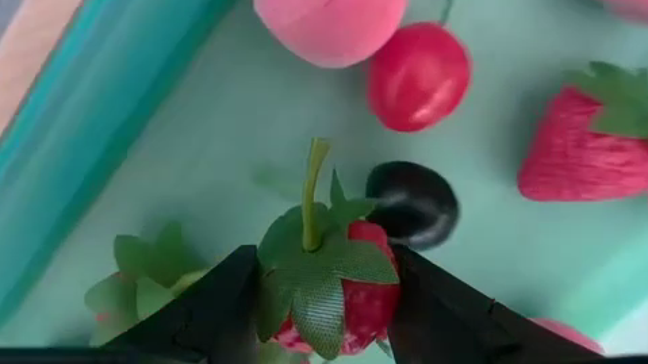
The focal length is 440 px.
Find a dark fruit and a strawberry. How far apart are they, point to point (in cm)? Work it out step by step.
Dark fruit: at (414, 203), depth ≈ 11.8 cm
Strawberry: at (336, 287), depth ≈ 8.6 cm
Offset across the image ≈ 3.0 cm
Depth offset = 11.8 - 8.6 = 3.2 cm
Total distance = sqrt(offset across the image^2 + depth offset^2) = sqrt(3.0^2 + 3.2^2) = 4.4 cm
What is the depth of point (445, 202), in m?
0.119
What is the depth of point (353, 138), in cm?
13.0
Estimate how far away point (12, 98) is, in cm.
12.1
